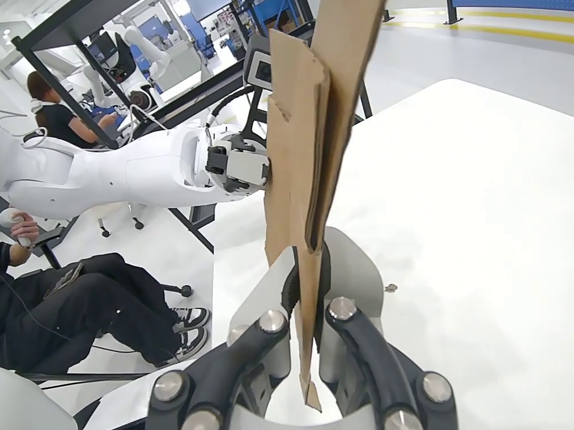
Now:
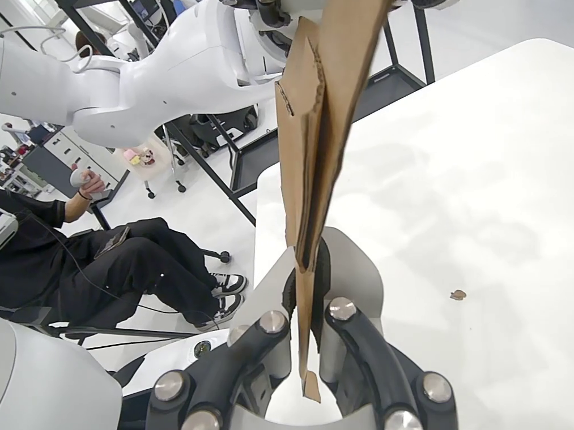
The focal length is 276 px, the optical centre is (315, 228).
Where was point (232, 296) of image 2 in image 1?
[194, 330]
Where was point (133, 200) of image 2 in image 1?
[86, 239]
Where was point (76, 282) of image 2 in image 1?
[24, 324]
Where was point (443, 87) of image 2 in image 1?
[378, 121]
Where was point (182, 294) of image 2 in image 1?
[141, 331]
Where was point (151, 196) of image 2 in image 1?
[106, 234]
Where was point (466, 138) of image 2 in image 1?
[395, 160]
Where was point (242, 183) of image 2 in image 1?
[202, 214]
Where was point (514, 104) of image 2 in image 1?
[432, 131]
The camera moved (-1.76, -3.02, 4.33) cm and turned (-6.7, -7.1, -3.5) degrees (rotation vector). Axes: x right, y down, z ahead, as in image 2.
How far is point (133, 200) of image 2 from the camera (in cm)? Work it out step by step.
In image 1: (86, 239)
Lens distortion: too large to triangulate
Depth by eye ≈ 222.9 cm
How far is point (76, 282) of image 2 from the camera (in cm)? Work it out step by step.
In image 1: (24, 324)
Lens distortion: too large to triangulate
Depth by eye ≈ 82.4 cm
